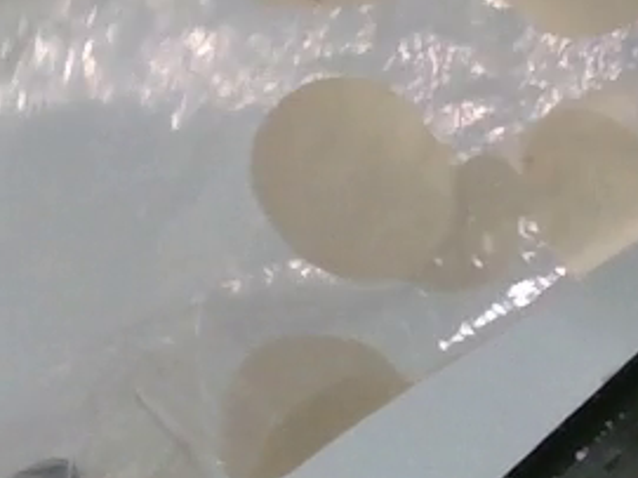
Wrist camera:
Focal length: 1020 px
distance to pixel (566, 467) minus distance to pixel (116, 417): 2.9 inches.
camera depth of pixel (102, 394): 12.7 inches.
pixel (455, 417) distance from viewpoint: 14.8 inches.
depth of pixel (512, 413): 15.3 inches.
